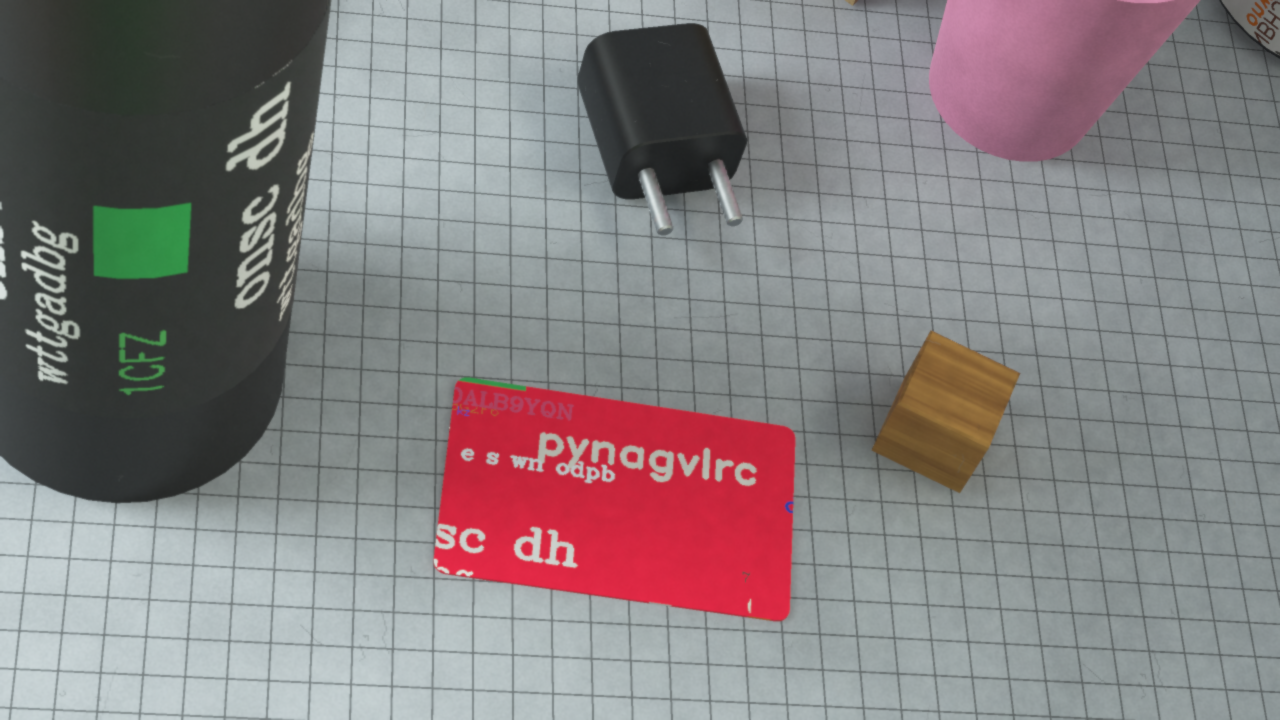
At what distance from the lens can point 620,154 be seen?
2.004ft

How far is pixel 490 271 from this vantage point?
1.996 ft

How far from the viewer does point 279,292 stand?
518mm

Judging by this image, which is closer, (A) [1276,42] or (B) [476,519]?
(B) [476,519]

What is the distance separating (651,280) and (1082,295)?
0.118 meters

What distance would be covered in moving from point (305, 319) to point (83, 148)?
0.156 m

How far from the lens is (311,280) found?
59.7cm

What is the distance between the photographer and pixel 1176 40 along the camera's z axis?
69.5 centimetres

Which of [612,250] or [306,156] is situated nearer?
[306,156]

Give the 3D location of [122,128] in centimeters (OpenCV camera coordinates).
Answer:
(-9.4, -4.2, 43.3)

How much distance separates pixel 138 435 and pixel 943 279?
0.726 feet

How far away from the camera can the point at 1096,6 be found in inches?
23.25

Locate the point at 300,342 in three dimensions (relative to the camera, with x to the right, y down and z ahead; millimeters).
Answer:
(-83, -4, 587)

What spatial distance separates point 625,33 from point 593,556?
14.2 cm

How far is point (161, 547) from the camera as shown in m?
0.552

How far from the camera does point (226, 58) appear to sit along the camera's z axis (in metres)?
0.425

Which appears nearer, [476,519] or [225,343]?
[225,343]

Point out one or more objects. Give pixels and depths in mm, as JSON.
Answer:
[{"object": "charger", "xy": [663, 116], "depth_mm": 612}]
